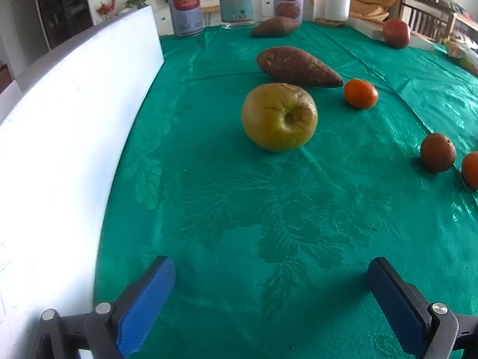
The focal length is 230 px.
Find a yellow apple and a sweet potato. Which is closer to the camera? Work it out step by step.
Yellow apple: pixel (280, 115), depth ~ 13.2 cm
Sweet potato: pixel (290, 65), depth ~ 20.0 cm
Depths: 13.2 < 20.0
Closer: yellow apple
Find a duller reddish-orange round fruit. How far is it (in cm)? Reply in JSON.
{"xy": [437, 151], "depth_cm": 14.0}
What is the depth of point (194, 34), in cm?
37.0
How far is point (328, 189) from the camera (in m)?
0.14
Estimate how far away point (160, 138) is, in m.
0.17
